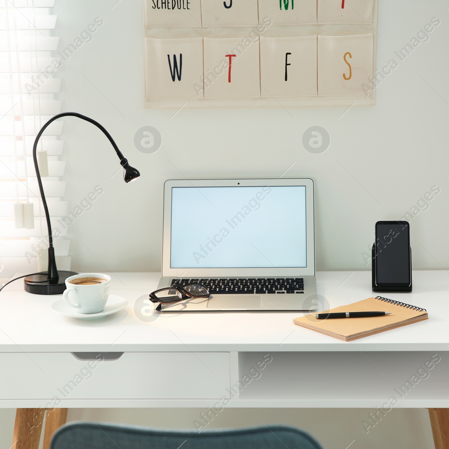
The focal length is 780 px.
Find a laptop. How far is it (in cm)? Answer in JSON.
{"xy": [240, 243], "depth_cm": 171.5}
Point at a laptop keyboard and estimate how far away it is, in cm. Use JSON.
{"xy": [248, 285], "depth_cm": 163.9}
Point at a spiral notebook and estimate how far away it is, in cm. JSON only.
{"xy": [364, 323], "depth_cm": 142.7}
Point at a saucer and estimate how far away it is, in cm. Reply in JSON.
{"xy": [107, 310], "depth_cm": 148.5}
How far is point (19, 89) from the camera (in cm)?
175.0
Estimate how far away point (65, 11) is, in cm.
173.5
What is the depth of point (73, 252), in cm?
183.2
